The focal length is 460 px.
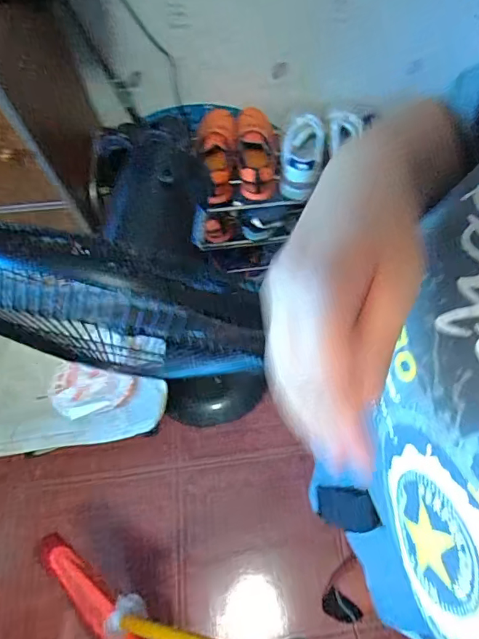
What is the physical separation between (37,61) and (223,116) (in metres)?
0.386

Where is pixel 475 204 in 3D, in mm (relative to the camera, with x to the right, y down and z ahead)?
(128, -62, 227)

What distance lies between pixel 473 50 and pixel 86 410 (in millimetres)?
1234

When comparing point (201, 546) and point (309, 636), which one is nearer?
point (309, 636)

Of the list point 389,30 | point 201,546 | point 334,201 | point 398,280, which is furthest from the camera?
point 201,546

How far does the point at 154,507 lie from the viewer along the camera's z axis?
1.252 metres

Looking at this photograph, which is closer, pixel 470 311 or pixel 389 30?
pixel 470 311

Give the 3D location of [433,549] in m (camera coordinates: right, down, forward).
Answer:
(0.093, 0.107, 0.223)

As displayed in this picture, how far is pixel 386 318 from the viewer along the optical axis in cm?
17.7

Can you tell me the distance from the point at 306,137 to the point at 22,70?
0.577 m

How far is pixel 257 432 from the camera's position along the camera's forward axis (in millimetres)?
1269

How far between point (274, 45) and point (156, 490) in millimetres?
1094

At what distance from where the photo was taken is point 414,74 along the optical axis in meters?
1.014

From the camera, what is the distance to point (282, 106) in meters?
1.037

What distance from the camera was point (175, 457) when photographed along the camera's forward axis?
1257mm

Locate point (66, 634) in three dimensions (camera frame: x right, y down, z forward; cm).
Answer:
(-38.2, 70.8, 121.9)

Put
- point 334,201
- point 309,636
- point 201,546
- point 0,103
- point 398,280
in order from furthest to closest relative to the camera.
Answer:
point 201,546 > point 309,636 > point 0,103 > point 334,201 > point 398,280

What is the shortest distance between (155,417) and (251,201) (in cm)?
50.1

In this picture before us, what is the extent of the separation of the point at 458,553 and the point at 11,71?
3.475 feet

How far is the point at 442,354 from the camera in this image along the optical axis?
0.754 feet

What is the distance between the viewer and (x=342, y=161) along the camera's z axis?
0.754 feet

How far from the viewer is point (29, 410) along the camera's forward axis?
1.159 meters

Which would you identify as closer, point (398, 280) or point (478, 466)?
point (398, 280)
